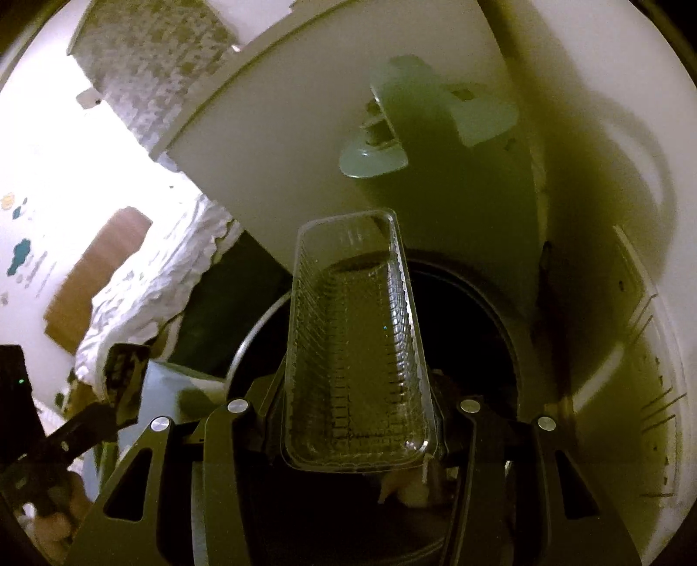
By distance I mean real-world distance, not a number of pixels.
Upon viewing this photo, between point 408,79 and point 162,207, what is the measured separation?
9.308 ft

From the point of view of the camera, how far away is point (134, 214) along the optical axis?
205.6cm

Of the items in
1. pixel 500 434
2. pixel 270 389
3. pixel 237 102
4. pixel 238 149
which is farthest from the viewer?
pixel 238 149

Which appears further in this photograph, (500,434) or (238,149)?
(238,149)

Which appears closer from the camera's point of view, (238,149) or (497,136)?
(497,136)

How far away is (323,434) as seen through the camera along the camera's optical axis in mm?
92

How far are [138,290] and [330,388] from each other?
1844 mm

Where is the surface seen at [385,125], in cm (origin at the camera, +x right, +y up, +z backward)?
(2.7, 13.0, -18.3)

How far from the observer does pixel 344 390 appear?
109 millimetres

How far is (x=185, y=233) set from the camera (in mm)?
1262

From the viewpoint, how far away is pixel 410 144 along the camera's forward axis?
146 mm

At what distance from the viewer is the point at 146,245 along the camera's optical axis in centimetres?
186.6

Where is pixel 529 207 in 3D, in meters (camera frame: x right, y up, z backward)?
(0.147, 0.068, -0.180)

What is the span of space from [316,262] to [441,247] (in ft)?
0.406

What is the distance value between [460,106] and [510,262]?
15.2cm

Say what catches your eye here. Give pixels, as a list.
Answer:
- card (126, 370)

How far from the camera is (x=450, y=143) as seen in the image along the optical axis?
0.459 feet

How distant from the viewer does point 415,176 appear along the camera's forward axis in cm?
16.5
